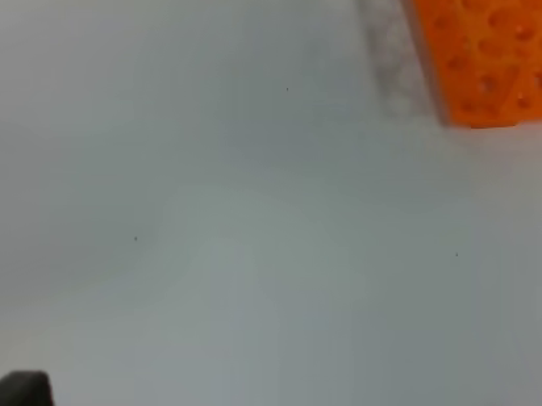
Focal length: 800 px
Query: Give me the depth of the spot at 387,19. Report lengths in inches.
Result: 19.4 in
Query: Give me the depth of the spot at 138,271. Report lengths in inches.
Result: 14.5 in
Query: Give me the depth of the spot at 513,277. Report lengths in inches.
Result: 15.2 in
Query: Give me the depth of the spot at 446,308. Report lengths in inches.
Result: 14.6 in
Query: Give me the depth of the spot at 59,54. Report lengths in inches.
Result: 17.5 in
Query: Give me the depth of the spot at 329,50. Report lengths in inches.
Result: 18.5 in
